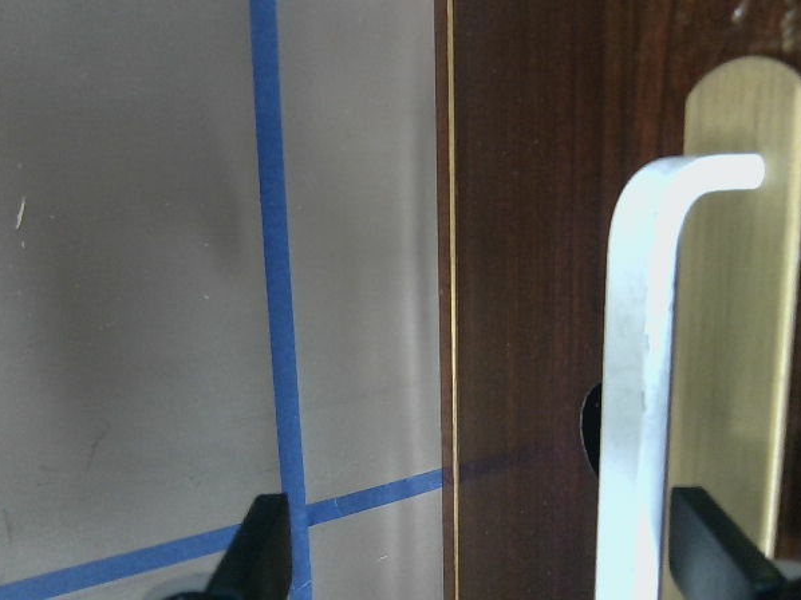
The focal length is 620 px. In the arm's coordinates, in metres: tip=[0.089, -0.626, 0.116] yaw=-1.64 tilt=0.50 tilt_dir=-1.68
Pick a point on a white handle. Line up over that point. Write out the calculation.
White handle: pixel (657, 198)
Where the gripper would land: (325, 387)
Error right in the image ≈ 0.017 m
Error up in the image ≈ 0.077 m
Image right, in the arm's axes = (cos(yaw), sin(yaw)) = (cos(-1.64), sin(-1.64)) = (-0.069, -0.998)
Image up, in the arm's axes = (-sin(yaw), cos(yaw)) = (0.998, -0.069)
Move = error right × image right + error up × image up = 0.017 × (-0.069, -0.998) + 0.077 × (0.998, -0.069) = (0.076, -0.022) m
Goal = tip + move = (0.089, -0.626) + (0.076, -0.022) = (0.165, -0.648) m
Length of the move = √(0.076² + (-0.022)²) = 0.079 m
Lined up before the move (within 0.02 m)? 0.079 ≥ 0.02, so no
